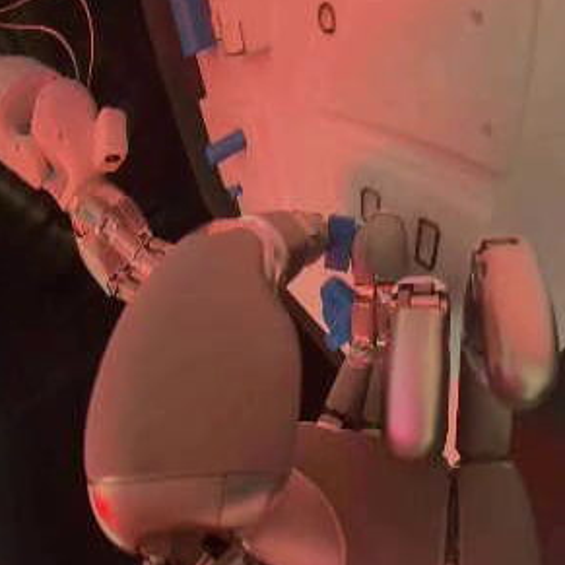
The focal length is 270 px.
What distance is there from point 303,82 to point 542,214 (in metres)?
0.138

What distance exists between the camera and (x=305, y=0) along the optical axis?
0.104 meters

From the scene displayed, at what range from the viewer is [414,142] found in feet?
0.332

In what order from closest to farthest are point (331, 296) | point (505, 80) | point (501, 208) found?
point (505, 80) → point (501, 208) → point (331, 296)

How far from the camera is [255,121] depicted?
21.2cm

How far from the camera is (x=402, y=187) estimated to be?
0.116m

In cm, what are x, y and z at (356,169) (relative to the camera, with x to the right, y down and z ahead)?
(4.1, -5.1, 13.9)

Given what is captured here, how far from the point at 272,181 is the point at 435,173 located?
0.158 meters

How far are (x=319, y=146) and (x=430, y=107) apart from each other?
0.084 meters

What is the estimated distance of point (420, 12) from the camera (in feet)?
0.214

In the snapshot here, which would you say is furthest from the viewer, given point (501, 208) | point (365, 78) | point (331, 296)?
point (331, 296)

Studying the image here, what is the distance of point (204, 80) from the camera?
0.272 meters

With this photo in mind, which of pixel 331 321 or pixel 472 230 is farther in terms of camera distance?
pixel 331 321

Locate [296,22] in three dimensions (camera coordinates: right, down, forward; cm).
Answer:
(0.5, -11.7, 12.0)

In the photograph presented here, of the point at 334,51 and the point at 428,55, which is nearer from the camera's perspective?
the point at 428,55

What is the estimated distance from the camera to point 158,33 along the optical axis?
391mm

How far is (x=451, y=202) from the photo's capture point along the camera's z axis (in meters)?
0.097

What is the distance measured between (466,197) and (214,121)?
284mm

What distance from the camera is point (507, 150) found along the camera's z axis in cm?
6.4

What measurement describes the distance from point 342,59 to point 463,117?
61 mm

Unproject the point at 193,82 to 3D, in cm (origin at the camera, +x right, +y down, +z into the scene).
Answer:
(-13.5, -23.1, 33.3)

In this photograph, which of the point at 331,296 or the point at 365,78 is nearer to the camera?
the point at 365,78
